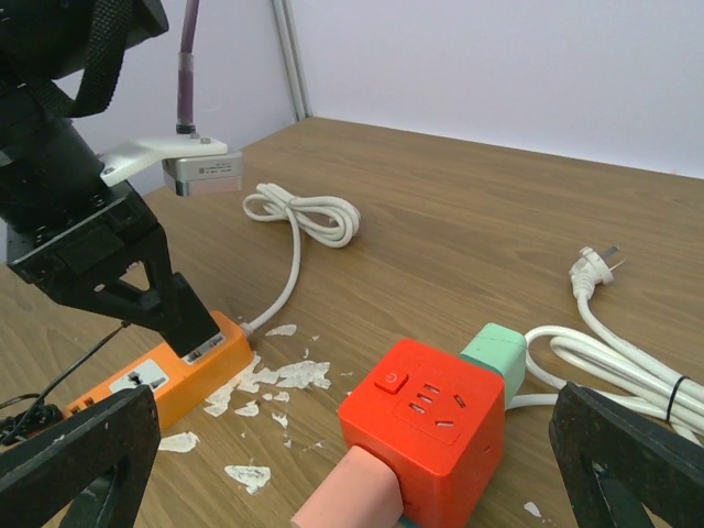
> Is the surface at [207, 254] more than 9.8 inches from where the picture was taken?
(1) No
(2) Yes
(2)
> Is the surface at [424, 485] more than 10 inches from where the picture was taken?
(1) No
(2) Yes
(1)
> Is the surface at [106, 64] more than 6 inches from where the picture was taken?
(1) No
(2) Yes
(2)
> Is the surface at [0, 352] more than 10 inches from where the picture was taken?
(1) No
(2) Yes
(2)
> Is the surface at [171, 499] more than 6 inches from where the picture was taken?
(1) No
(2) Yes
(2)
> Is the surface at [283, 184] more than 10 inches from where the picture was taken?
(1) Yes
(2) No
(1)
